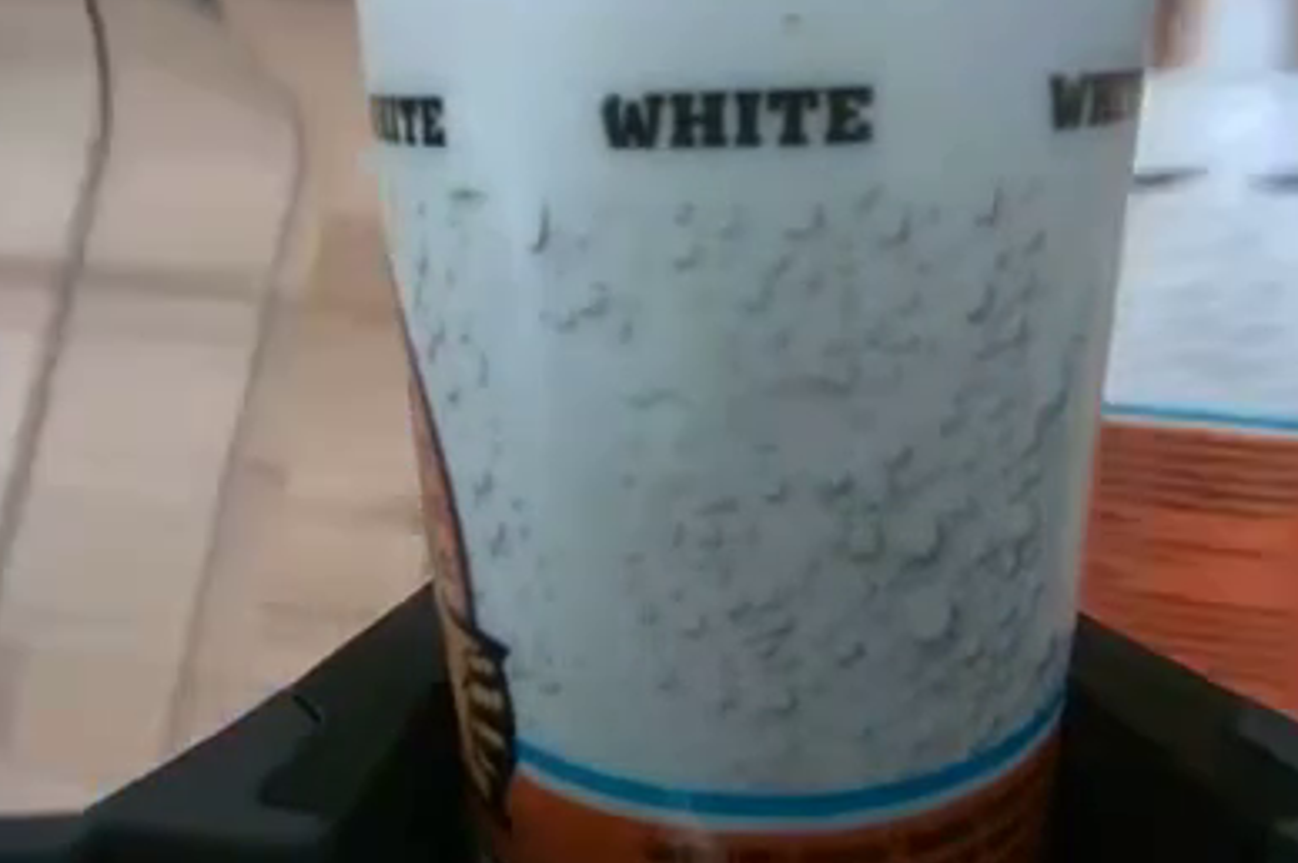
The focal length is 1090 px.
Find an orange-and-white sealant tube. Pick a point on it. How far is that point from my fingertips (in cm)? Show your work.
Where the fingertips would meet: at (728, 592), depth ≈ 10.9 cm
Orange-and-white sealant tube: at (774, 302), depth ≈ 5.7 cm
Ahead = object depth - fingertip depth = 5.7 - 10.9 = -5.2 cm
Right of the fingertips ≈ -0.3 cm
Down from the fingertips ≈ -2.4 cm
Distance = √(ahead² + right² + down²) = √((-5.2)² + (-0.3)² + (-2.4)²) = 5.7 cm
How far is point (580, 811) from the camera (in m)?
0.07
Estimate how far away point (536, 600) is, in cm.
6.6
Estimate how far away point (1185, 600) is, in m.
0.15
